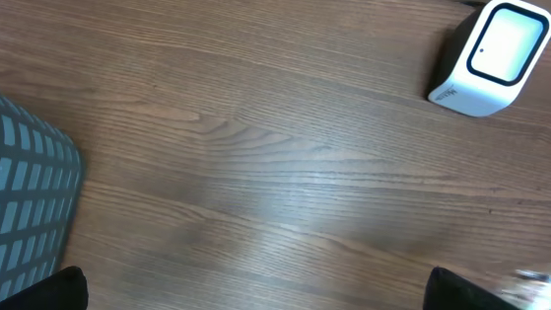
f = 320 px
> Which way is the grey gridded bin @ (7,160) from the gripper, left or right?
left
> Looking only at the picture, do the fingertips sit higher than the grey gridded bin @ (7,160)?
no
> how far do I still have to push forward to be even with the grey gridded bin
14.9 cm
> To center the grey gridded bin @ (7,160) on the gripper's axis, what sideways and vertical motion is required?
left by 18.5 cm / down by 2.5 cm
